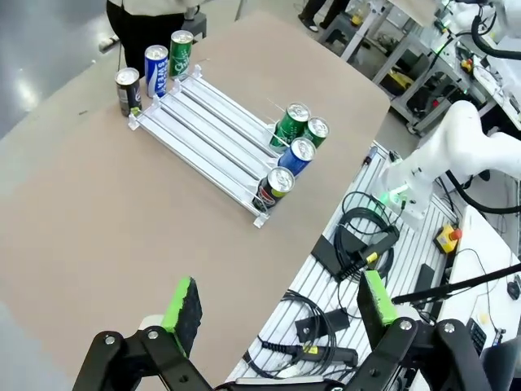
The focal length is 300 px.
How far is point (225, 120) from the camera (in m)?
0.693
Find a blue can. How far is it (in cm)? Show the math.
Pixel: (297, 156)
Edges: (288, 148), (308, 163)
Span in the image = √((308 - 288)² + (163 - 148)²) = 25 px
Physical span ≈ 4.8 cm
Depth = focal length × physical span / span in the image = 300 × 4.8 / 25 = 57.6 cm
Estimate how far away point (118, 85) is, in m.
0.540
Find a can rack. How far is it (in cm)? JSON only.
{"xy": [199, 124], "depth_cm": 67.0}
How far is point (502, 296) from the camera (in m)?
0.857
